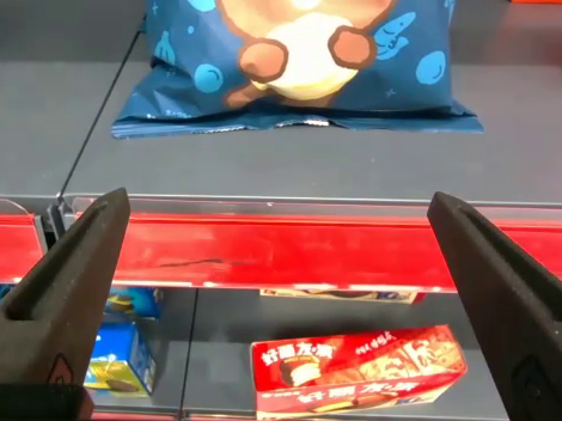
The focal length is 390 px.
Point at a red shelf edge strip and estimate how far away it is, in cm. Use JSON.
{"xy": [256, 245], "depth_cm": 19.6}
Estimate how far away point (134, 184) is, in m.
0.20
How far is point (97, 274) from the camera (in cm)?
9.4
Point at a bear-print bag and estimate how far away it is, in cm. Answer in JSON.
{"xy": [292, 60], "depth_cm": 17.7}
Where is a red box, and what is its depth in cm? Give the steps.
Location: (358, 371)
Endpoints: (253, 381), (465, 361)
Span in the image = sqrt((465 - 253)^2 + (381 - 361)^2) = 213 px
Actual span: about 23.3 cm
Distance = focal length * actual span / span in the image = 390 * 23.3 / 213 = 42.7 cm
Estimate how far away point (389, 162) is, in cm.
20.0
